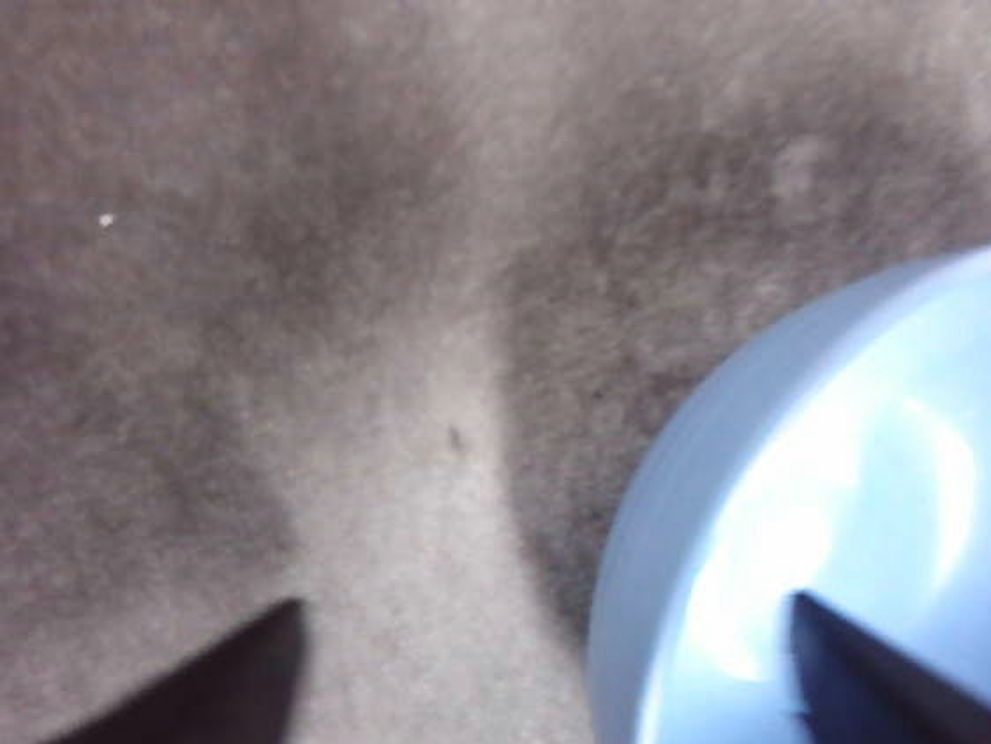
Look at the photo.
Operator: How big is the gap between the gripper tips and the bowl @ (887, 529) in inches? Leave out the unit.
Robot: 3.2
